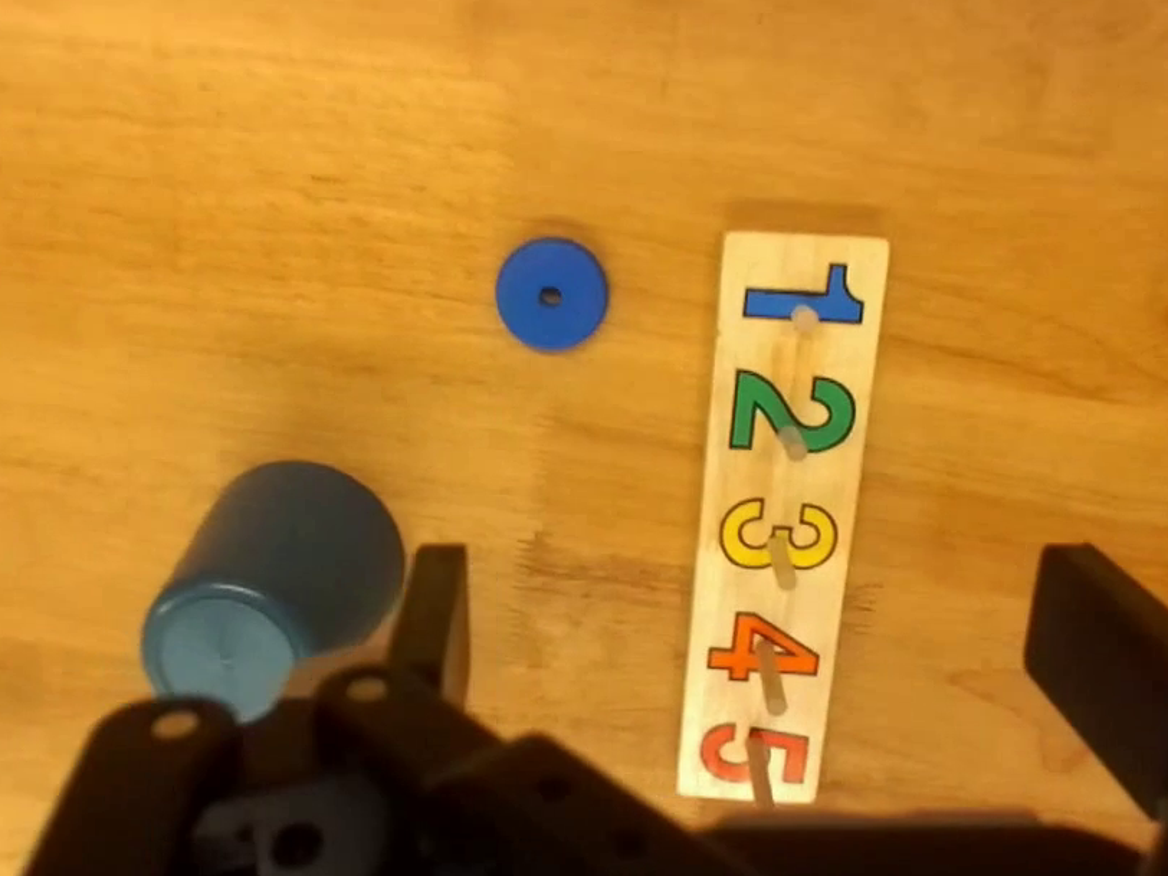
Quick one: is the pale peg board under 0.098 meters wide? Yep.
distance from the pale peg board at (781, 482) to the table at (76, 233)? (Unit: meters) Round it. 0.26 meters.
